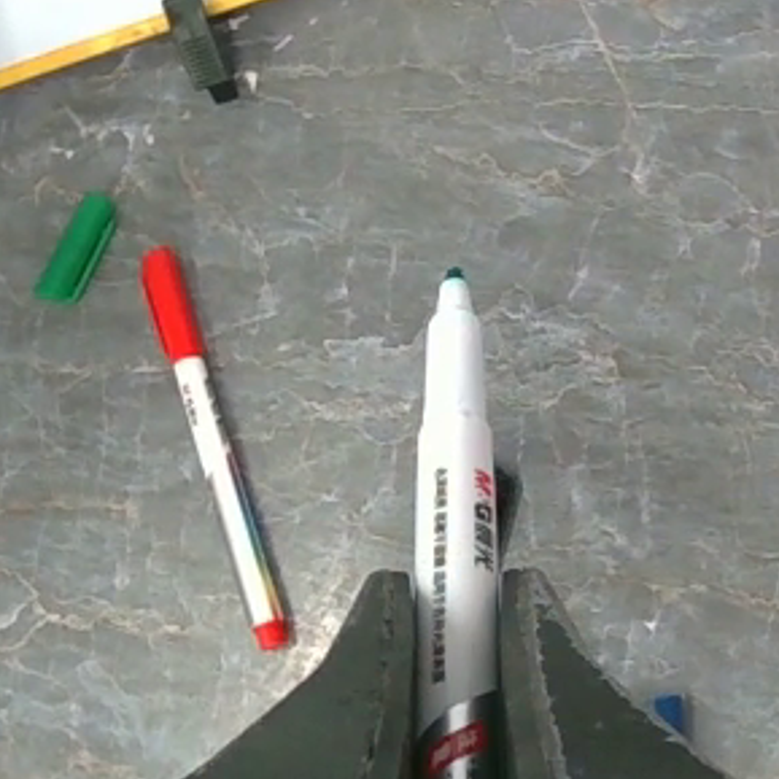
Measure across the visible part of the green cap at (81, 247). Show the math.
True size ~ 4.1 cm
Endpoints: (54, 299), (109, 197)
Apparent size = sqrt((109 - 54)**2 + (299 - 197)**2) = 116 px
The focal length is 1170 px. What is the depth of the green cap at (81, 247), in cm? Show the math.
Distance from the camera = focal length * true size / apparent size = 1170 * 4.1 / 116 = 41.4 cm
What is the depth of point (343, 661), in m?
0.108
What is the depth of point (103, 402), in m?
0.398
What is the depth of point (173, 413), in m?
0.393
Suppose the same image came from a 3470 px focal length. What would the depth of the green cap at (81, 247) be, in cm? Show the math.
Distance from the camera = focal length * true size / apparent size = 3470 * 4.1 / 116 = 122.6 cm
